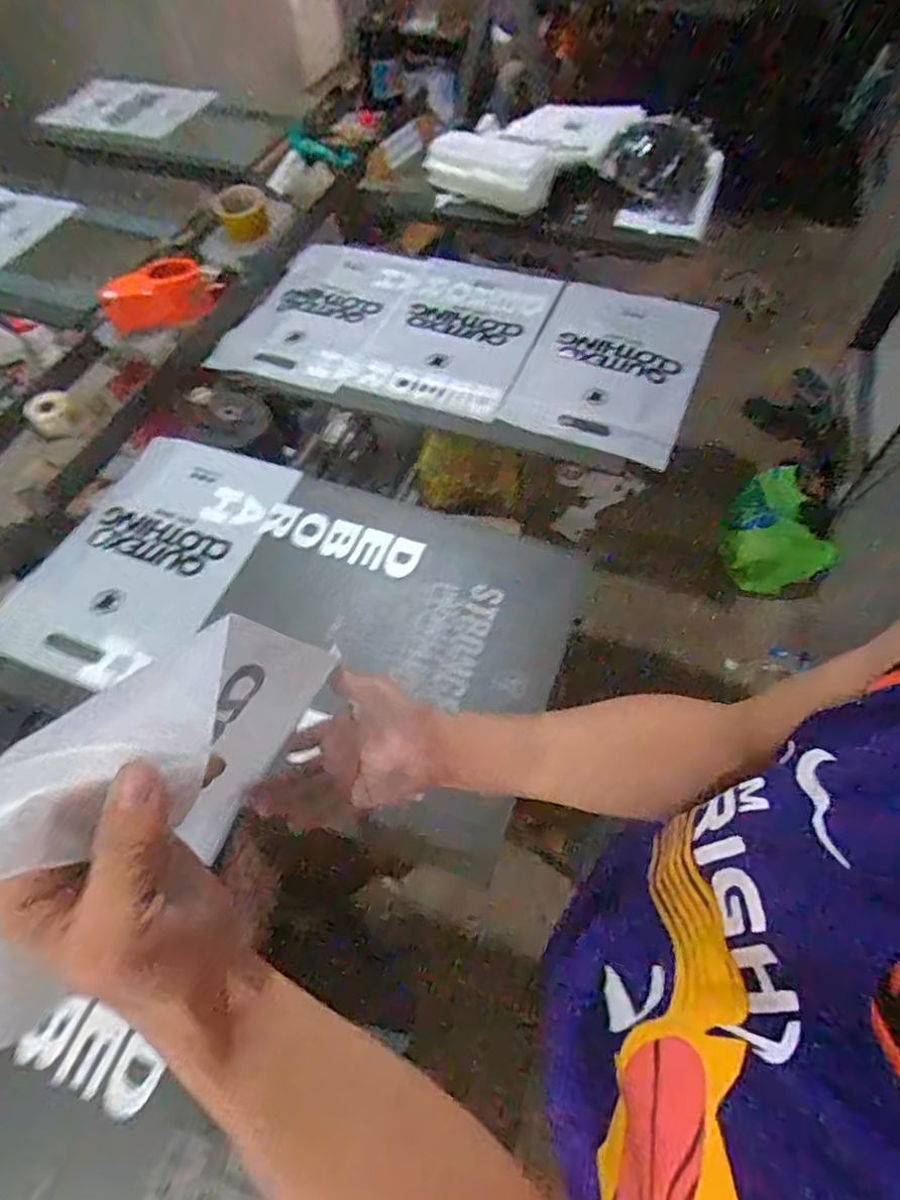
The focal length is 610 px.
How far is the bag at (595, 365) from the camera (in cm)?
92.3
